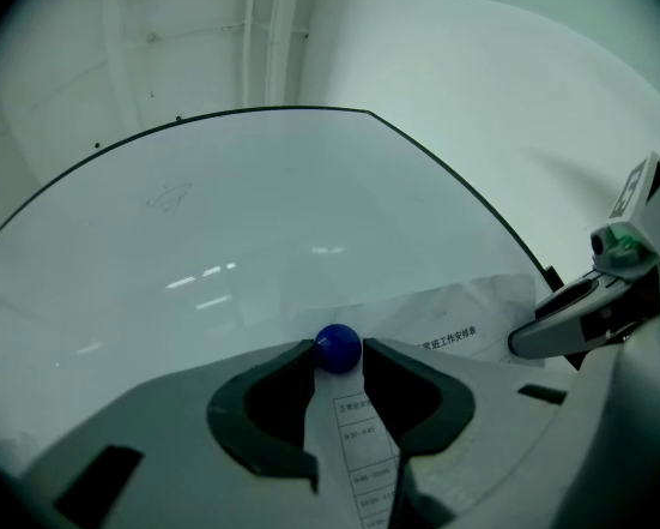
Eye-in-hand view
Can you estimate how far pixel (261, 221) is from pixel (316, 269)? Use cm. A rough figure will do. 7 cm
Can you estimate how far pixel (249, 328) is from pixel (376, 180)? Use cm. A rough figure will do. 22 cm
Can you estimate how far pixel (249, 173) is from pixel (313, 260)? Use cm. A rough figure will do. 14 cm
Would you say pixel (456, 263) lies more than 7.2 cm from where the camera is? Yes
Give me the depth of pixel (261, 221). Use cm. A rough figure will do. 15 cm
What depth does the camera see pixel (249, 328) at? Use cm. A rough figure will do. 11 cm
